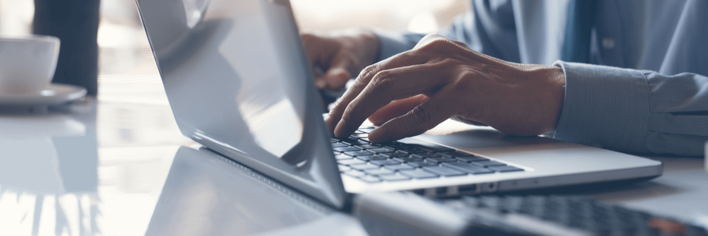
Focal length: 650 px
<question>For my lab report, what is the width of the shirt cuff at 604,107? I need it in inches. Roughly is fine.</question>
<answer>3in</answer>
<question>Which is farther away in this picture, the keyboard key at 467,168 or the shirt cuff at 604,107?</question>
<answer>the shirt cuff</answer>
